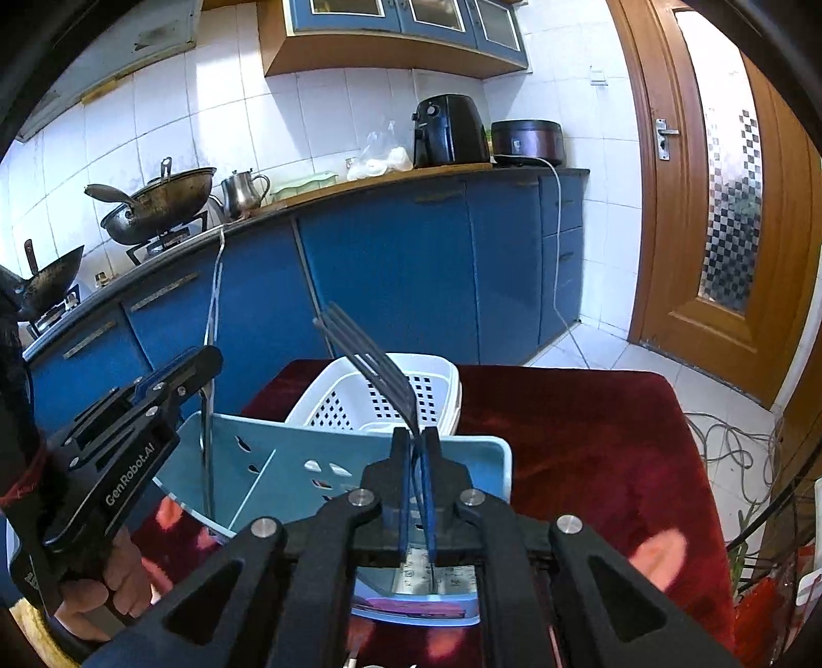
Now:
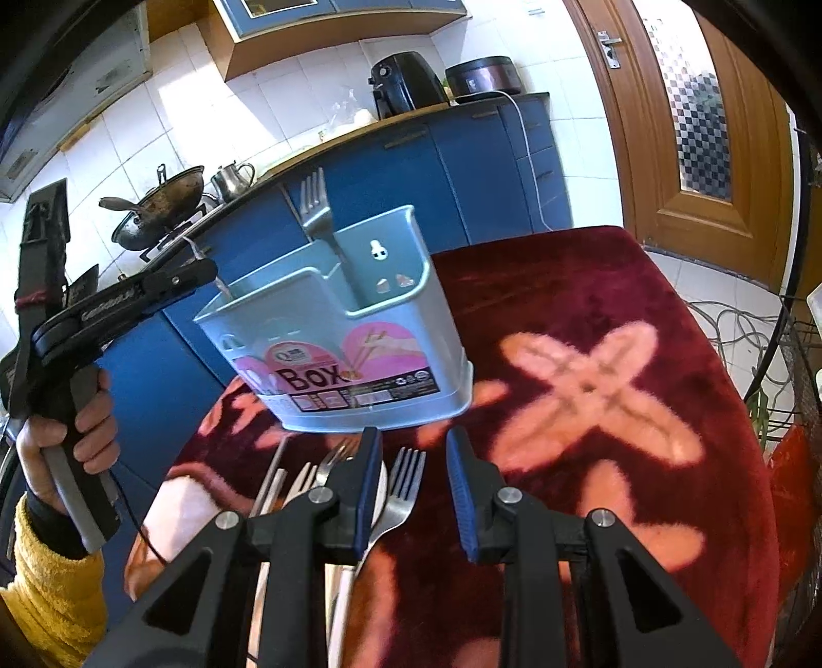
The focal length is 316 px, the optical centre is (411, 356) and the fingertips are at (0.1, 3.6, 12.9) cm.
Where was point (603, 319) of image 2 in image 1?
[640, 525]
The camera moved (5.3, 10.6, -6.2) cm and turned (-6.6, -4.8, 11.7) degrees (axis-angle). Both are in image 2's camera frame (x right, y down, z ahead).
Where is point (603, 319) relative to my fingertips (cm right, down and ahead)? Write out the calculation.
Same point in image 1: (640, 525)
Lens distortion: too large to triangulate
Depth ≈ 23.6 cm
Right of the camera ≈ 16.7 cm
Down from the camera ≈ -3.2 cm
From the fingertips = (right, down, depth) - fingertips = (16.7, -3.2, 23.6) - (0.1, 3.6, 12.9) = (16.6, -6.8, 10.7) cm
Between the fingers? no
